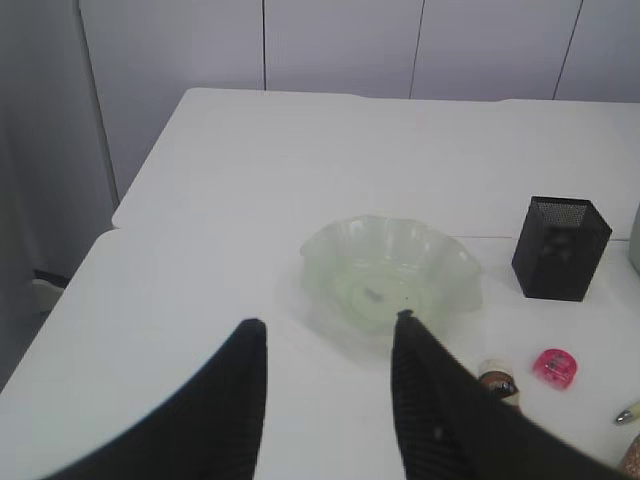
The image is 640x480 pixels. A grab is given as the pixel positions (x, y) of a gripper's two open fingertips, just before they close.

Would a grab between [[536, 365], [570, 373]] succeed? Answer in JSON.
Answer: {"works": false, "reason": "too_narrow"}

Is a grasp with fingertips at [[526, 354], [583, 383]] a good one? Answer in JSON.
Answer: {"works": true}

